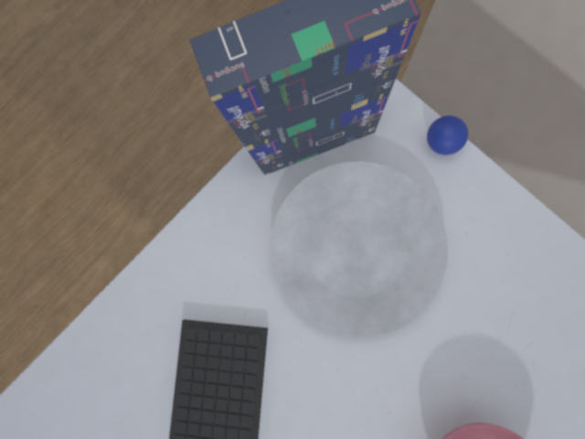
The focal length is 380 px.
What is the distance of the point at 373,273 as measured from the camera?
1.862ft

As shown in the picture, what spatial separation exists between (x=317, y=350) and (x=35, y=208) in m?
1.255

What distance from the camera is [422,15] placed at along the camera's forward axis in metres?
1.313

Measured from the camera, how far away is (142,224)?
131.5 cm

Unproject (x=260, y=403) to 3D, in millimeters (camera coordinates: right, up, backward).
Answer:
(-47, -266, -552)

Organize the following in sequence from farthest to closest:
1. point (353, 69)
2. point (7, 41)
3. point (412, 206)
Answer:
point (7, 41) > point (412, 206) > point (353, 69)

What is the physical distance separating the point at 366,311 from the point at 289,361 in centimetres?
13.8

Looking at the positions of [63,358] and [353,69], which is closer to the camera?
[353,69]

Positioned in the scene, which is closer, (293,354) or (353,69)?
(353,69)

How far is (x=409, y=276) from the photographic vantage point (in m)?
0.559

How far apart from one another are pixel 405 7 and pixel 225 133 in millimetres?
1074

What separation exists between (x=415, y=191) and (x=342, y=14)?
12.23 inches

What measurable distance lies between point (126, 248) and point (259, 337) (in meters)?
0.917

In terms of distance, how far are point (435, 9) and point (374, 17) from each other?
72.1 cm

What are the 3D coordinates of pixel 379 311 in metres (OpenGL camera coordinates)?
(0.126, -0.133, -0.553)

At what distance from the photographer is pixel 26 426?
1.936 ft

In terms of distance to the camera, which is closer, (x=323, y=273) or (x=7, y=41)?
(x=323, y=273)

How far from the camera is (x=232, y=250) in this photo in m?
0.593

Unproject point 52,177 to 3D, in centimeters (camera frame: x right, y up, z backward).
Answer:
(-85.4, 14.8, -136.2)

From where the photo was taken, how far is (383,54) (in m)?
0.353

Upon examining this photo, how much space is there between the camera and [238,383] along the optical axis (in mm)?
554

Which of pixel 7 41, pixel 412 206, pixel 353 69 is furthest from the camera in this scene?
pixel 7 41

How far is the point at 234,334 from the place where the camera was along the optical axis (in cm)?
56.4
